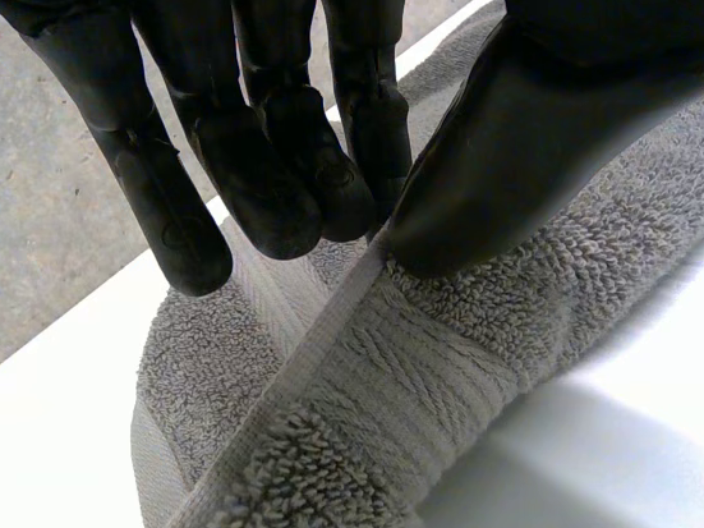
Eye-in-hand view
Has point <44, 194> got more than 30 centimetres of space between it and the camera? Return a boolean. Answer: true
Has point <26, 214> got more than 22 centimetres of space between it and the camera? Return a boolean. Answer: true
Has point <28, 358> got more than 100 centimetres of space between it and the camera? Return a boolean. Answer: false
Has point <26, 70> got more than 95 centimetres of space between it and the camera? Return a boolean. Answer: false
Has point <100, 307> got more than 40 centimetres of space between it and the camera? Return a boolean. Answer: true
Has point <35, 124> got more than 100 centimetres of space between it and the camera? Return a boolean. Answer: false
